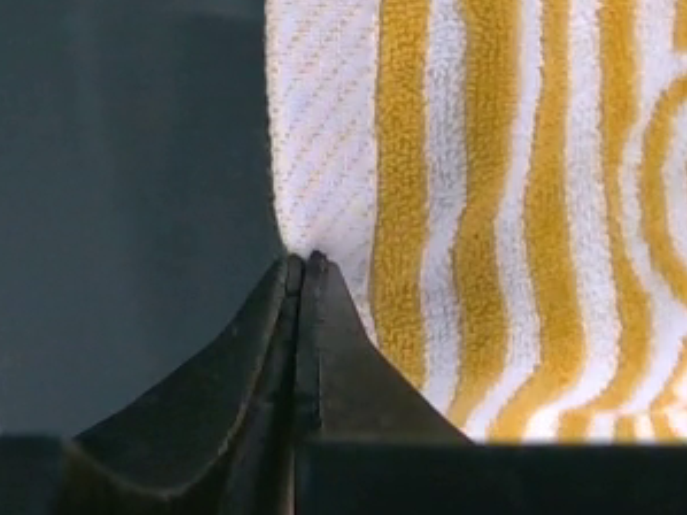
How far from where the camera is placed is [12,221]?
25.2 centimetres

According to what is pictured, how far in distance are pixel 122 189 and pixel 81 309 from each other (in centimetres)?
4.6

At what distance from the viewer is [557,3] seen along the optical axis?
171 millimetres

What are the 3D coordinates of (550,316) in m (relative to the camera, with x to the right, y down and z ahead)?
(0.044, 0.012, 0.195)

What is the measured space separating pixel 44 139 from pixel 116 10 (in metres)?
0.045

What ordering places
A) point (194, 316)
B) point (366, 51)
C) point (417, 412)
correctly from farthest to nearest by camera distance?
point (194, 316)
point (366, 51)
point (417, 412)

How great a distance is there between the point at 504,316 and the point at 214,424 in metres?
0.121

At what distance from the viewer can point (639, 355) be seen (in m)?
0.200

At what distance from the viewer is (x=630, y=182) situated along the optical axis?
18.7cm

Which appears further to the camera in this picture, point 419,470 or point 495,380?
point 495,380

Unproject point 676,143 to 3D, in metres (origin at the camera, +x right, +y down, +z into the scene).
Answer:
(0.069, -0.024, 0.185)

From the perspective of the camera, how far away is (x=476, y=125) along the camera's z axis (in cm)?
17.7

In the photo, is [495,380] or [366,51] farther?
[495,380]

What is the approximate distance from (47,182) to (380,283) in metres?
0.108

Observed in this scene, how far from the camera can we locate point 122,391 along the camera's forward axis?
279mm

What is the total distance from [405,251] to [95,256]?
107 millimetres

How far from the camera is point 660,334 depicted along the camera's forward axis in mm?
199

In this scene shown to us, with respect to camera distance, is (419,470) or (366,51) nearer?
(419,470)

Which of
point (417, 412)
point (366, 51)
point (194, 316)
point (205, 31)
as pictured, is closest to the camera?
point (417, 412)

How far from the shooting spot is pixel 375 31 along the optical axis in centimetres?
16.3

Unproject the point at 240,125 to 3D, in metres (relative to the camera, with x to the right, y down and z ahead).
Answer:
(-0.025, -0.032, 0.218)

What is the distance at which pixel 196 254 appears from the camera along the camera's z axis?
24.3 centimetres

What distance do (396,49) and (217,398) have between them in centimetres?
9.5
